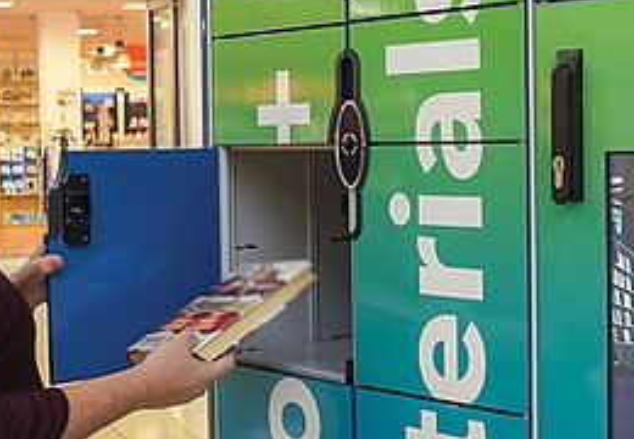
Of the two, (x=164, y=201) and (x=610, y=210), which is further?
(x=164, y=201)

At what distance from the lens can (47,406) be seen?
5.59 ft

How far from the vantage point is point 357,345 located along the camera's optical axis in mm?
2462

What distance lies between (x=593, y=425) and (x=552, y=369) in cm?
11

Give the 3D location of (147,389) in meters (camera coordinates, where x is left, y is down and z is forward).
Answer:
(0.22, 0.23, 1.84)

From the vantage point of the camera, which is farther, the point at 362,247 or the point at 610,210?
the point at 362,247

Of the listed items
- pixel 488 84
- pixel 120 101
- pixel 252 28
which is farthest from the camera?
pixel 120 101

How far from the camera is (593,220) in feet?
6.56

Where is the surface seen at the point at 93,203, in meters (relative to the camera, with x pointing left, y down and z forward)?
(0.39, -0.03, 2.44)

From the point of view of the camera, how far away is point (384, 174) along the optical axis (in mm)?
2376

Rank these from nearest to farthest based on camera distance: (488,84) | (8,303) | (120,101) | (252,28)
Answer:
(8,303) → (488,84) → (252,28) → (120,101)

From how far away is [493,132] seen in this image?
7.10ft

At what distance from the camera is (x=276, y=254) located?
282 centimetres

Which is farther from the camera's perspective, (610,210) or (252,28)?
(252,28)

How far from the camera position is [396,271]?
2373 millimetres

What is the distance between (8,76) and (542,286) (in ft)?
66.5

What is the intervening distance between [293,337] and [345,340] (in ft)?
0.36

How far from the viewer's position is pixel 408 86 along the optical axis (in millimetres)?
2308

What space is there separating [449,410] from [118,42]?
2038cm

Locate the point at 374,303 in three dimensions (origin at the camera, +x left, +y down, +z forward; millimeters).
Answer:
(-100, 147, 2416)

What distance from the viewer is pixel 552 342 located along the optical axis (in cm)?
207

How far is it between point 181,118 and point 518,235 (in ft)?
35.3

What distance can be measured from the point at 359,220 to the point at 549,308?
0.47 metres
